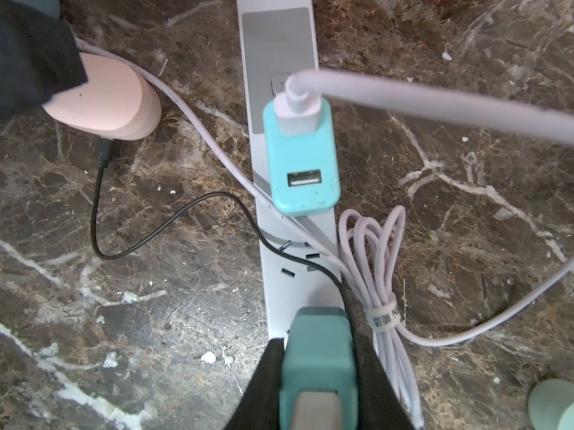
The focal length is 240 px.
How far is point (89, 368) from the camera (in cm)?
15.5
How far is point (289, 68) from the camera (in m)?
0.138
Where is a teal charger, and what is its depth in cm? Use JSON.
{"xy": [318, 371], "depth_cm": 7.8}
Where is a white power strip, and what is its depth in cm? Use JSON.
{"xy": [277, 38], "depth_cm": 13.8}
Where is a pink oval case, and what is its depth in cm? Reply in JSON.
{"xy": [102, 100], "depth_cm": 13.6}
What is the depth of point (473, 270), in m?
0.166
